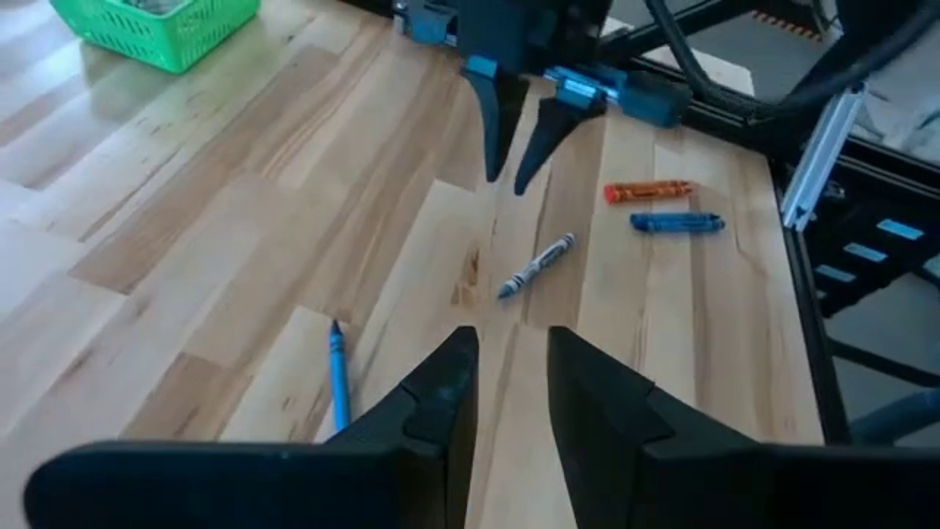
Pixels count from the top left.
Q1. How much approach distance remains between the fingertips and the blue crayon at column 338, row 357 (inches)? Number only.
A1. 6

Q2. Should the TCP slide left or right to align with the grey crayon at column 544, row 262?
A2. right

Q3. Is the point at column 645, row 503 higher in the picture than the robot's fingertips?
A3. Nope.

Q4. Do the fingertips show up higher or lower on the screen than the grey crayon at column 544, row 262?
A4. Lower.

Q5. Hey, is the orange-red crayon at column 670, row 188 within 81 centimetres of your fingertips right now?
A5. Yep.

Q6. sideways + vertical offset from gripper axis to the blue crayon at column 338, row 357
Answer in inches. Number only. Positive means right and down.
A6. (-3, 3)

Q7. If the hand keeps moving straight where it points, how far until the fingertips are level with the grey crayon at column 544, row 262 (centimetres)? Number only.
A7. 23

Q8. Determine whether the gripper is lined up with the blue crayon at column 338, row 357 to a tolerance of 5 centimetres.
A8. Nope.

